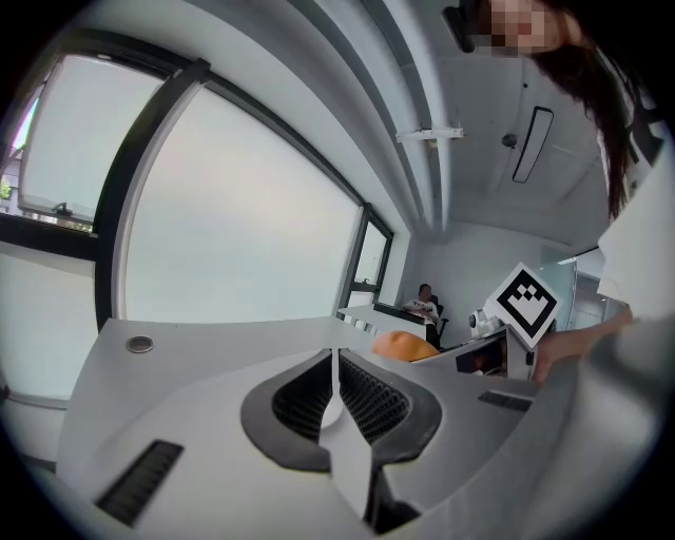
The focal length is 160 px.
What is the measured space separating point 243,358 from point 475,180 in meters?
3.810

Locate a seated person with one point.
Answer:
(424, 300)

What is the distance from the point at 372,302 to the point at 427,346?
88.21 inches

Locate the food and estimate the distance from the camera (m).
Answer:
(403,345), 0.158 m

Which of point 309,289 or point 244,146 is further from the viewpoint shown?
point 309,289

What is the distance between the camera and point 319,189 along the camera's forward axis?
3.573 feet

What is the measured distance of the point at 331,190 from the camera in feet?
3.935

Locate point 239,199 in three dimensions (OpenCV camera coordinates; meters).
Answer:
(-0.490, -0.358, 0.689)

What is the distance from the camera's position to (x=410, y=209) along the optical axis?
1824 mm

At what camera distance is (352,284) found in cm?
156.6

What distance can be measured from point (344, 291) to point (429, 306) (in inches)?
59.64

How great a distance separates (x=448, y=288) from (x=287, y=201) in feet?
9.423

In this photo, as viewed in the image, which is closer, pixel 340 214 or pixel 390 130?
pixel 390 130

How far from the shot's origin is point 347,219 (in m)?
1.450

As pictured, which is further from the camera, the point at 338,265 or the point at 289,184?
the point at 338,265

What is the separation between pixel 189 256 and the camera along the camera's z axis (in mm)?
556

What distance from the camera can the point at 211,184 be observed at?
1.836ft

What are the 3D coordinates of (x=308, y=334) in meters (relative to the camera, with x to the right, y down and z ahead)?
(-0.105, 0.232, 0.549)

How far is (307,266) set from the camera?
117.2cm
